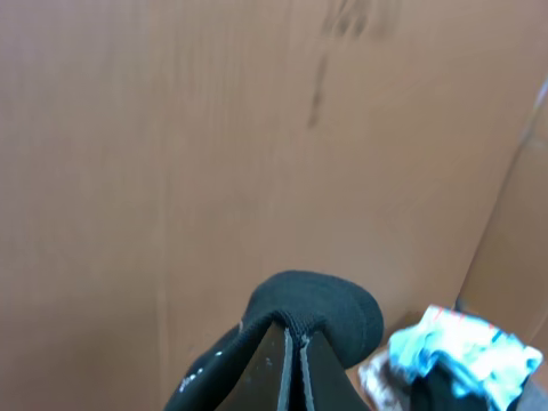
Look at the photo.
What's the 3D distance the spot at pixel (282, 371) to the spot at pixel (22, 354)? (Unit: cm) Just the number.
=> 38.2
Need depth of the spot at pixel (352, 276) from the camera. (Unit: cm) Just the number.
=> 63.2
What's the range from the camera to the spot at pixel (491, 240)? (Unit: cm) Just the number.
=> 90.5
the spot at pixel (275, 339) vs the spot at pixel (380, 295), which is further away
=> spot at pixel (380, 295)
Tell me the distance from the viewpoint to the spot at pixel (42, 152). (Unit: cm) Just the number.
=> 28.0
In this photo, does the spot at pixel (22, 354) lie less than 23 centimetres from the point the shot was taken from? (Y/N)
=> N
